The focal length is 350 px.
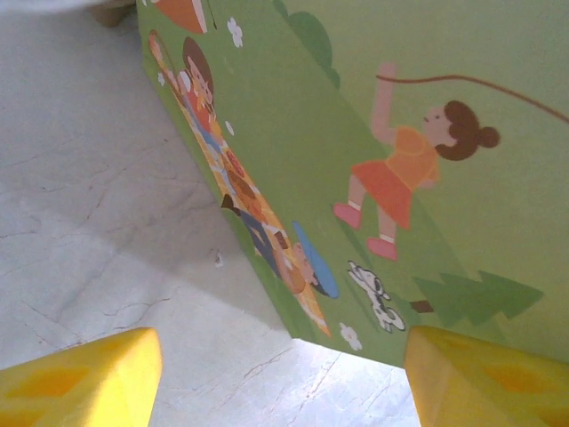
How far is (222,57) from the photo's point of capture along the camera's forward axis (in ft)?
0.425

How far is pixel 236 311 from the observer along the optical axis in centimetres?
21.8

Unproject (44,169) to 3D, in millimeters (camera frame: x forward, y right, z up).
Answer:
(204, -139, 27)

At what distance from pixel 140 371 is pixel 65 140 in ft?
0.598

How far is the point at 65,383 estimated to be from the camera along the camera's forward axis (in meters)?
0.071

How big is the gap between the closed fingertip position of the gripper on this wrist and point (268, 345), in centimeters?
13.5

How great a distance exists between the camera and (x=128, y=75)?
0.232 m

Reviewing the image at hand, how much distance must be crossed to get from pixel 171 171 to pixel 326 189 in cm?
14.6

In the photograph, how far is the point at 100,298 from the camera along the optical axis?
0.650ft

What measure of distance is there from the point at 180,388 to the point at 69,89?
0.196m

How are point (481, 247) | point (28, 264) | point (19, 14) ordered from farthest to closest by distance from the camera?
point (19, 14) → point (28, 264) → point (481, 247)

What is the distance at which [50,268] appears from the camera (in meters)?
0.194

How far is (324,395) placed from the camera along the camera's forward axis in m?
0.222

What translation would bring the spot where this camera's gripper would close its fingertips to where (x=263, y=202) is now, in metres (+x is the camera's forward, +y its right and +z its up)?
(0.069, -0.008, 0.041)

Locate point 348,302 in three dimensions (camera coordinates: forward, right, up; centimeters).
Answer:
(13.8, 2.7, -3.4)

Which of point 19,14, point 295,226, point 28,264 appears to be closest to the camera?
point 295,226

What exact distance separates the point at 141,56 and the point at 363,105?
21.2cm

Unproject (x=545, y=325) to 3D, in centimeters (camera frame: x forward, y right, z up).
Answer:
(6.7, 5.1, -2.1)

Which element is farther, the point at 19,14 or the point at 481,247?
the point at 19,14

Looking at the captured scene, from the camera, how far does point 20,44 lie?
0.710ft

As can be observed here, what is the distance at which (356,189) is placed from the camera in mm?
96

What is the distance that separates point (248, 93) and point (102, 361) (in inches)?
3.64

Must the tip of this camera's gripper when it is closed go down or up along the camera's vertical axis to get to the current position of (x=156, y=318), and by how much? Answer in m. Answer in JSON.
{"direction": "down", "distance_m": 0.026}

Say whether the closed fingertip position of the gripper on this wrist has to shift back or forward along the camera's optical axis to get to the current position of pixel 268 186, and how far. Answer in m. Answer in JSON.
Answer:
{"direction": "forward", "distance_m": 0.054}

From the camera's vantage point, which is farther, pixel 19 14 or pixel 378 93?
pixel 19 14

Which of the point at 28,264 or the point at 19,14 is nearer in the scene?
the point at 28,264

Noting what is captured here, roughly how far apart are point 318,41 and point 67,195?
185 mm
